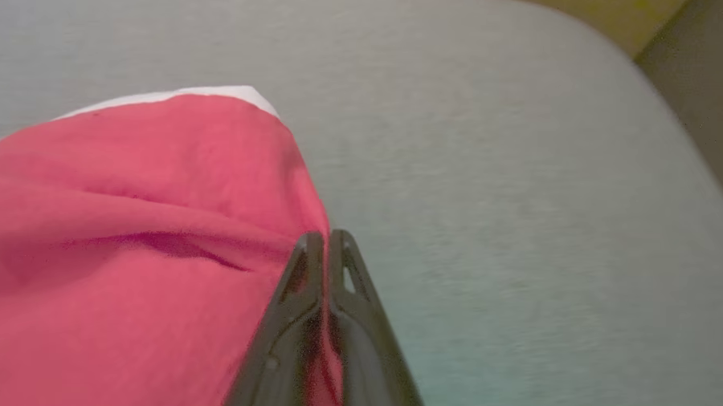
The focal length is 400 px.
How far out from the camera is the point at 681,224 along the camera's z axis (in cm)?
21.9

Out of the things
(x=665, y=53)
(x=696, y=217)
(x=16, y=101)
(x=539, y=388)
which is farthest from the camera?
(x=665, y=53)

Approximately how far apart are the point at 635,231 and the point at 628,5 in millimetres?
338

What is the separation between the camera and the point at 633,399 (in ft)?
0.531

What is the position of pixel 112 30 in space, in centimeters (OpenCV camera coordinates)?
(-15.1, -10.5, 22.4)

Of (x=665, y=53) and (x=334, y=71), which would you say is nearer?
(x=334, y=71)

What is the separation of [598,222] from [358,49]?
0.164m

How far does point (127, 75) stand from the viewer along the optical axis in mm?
202

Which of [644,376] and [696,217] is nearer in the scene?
[644,376]

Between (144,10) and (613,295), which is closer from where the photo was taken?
(613,295)

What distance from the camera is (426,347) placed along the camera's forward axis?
0.155 metres

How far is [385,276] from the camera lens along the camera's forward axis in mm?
166

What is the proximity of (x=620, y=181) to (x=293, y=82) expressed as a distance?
0.609 ft

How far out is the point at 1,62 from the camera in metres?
0.195

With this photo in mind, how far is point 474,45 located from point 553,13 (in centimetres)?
10.9

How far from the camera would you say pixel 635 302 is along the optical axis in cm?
18.5

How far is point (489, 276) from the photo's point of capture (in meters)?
0.176

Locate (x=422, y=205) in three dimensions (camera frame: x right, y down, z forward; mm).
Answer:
(28, 1, 189)

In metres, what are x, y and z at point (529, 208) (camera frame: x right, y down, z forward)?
(0.081, 0.003, 0.201)

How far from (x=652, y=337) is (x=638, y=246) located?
45mm

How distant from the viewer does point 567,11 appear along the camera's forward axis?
0.420 metres

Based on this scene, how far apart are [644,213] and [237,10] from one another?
26.6 cm

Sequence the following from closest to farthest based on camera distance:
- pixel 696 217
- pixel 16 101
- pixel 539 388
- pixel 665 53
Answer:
pixel 539 388 < pixel 16 101 < pixel 696 217 < pixel 665 53
